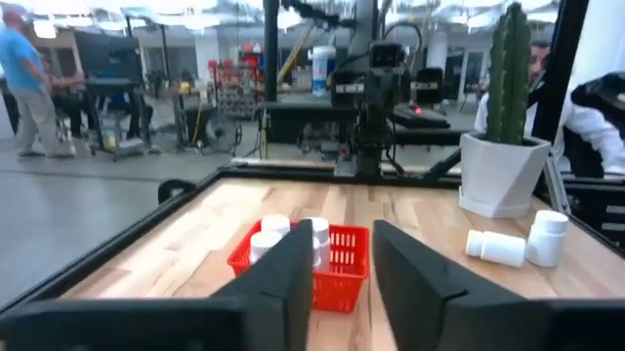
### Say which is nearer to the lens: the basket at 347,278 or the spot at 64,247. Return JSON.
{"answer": "basket at 347,278"}

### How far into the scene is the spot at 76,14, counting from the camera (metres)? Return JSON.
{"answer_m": 3.50}

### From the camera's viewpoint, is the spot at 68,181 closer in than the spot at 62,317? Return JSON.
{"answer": false}

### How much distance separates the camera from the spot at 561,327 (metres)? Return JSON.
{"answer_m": 0.04}

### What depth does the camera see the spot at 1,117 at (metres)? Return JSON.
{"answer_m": 3.46}

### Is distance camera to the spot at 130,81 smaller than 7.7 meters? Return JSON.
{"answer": true}

